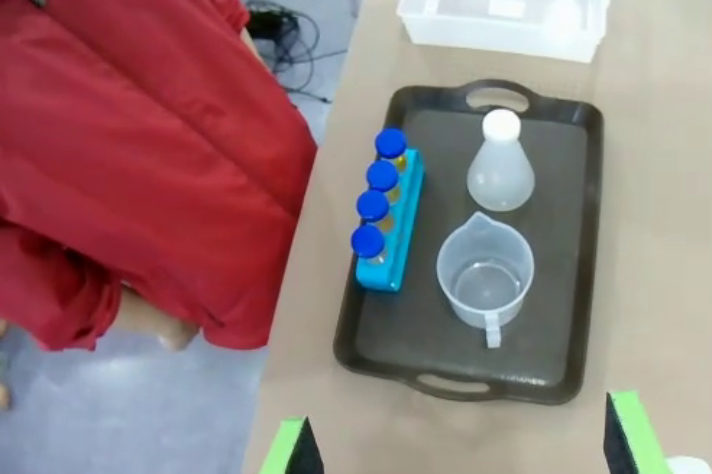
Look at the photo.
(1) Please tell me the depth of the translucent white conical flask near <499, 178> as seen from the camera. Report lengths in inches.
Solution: About 23.1 inches.
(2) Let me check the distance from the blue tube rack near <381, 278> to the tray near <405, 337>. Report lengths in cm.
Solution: roughly 8.2 centimeters
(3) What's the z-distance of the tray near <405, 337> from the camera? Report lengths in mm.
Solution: I'd estimate 621 millimeters.
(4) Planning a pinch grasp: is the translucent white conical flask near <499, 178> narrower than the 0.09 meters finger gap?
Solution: Yep
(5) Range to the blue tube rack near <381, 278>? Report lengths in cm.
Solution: It's about 58.9 centimeters away.
